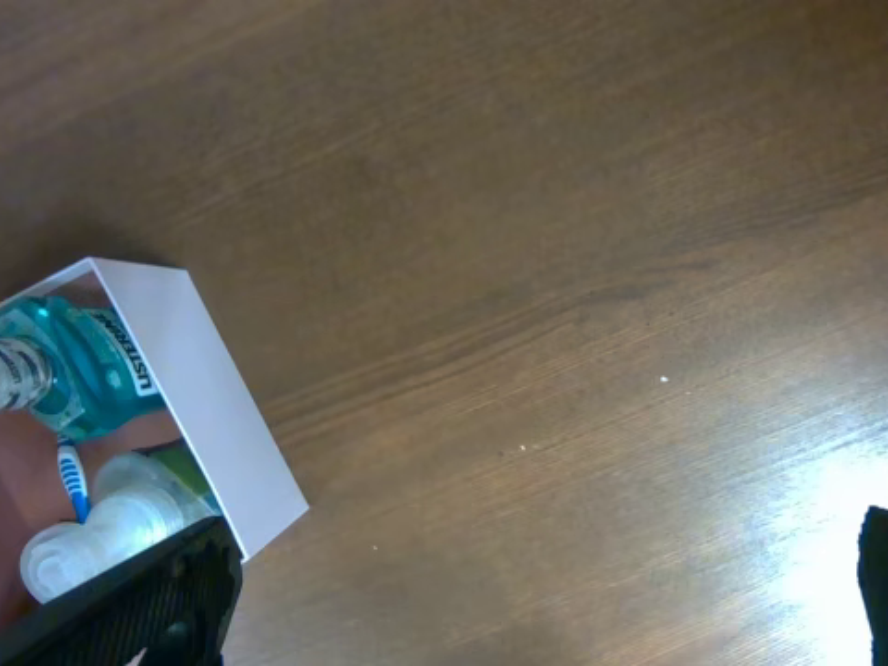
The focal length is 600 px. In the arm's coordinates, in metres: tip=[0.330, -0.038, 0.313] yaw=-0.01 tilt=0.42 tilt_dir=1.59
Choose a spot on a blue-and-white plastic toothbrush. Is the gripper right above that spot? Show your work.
Blue-and-white plastic toothbrush: at (73, 474)
Where the gripper would land: (532, 378)
Gap right in the image: about -0.266 m
Gap up in the image: about -0.053 m
Image right, in the arm's axes = (cos(yaw), sin(yaw)) = (cos(-0.01), sin(-0.01)) = (1.000, -0.010)
Image up, in the arm's axes = (-sin(yaw), cos(yaw)) = (0.010, 1.000)
Move = gap right * image right + gap up * image up = -0.266 * (1.000, -0.010) + (-0.053) * (0.010, 1.000) = (-0.267, -0.050) m
Target = tip + move = (0.330, -0.038) + (-0.267, -0.050) = (0.063, -0.088) m
Length of the move = sqrt((-0.267)^2 + (-0.050)^2) = 0.272 m
Lined up (within 0.02 m)? 0.272 >= 0.02, so no
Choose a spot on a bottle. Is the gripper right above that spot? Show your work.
Bottle: at (56, 367)
Where the gripper would land: (532, 378)
Gap right in the image: about -0.227 m
Gap up in the image: about 0.015 m
Image right, in the arm's axes = (cos(yaw), sin(yaw)) = (cos(-0.01), sin(-0.01)) = (1.000, -0.010)
Image up, in the arm's axes = (-sin(yaw), cos(yaw)) = (0.010, 1.000)
Move = gap right * image right + gap up * image up = -0.227 * (1.000, -0.010) + 0.015 * (0.010, 1.000) = (-0.227, 0.017) m
Target = tip + move = (0.330, -0.038) + (-0.227, 0.017) = (0.103, -0.021) m
Length of the move = sqrt((-0.227)^2 + 0.017^2) = 0.228 m
Lined up (within 0.02 m)? 0.228 >= 0.02, so no
